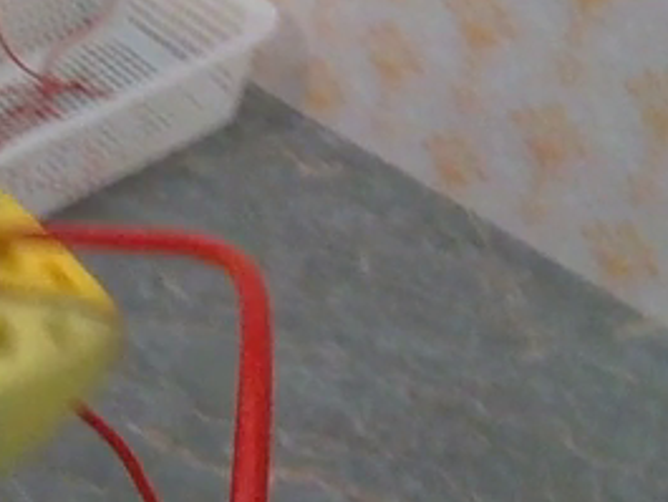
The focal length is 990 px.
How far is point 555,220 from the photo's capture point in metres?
0.727

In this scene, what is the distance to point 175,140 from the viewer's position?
79.9cm

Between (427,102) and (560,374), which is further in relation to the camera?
(427,102)

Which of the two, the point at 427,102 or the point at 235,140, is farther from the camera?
the point at 235,140

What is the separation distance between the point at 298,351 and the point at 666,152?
26.9 centimetres

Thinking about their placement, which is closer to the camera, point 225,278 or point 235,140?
point 225,278

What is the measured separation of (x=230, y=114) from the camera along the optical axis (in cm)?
83.3

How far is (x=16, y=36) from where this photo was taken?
879mm

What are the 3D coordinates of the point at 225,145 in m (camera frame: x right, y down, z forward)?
(-0.092, -0.089, 0.826)

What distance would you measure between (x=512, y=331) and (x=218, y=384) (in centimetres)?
20.7

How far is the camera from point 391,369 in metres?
0.665

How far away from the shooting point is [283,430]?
626mm

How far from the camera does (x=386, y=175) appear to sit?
80.6 centimetres

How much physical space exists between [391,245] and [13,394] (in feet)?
1.906

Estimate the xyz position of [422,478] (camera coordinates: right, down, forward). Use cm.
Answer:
(5.3, 13.8, 60.7)

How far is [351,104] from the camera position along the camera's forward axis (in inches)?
32.12

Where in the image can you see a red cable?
(245, 409)

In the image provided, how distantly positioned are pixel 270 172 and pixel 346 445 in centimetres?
26.5
